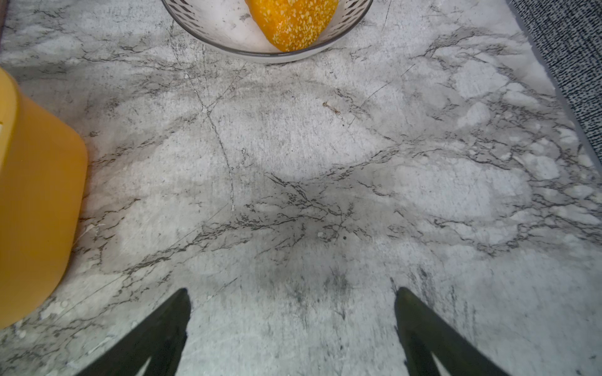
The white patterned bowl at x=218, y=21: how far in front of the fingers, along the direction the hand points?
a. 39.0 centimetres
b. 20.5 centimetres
b
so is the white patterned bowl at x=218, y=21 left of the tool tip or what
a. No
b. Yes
b
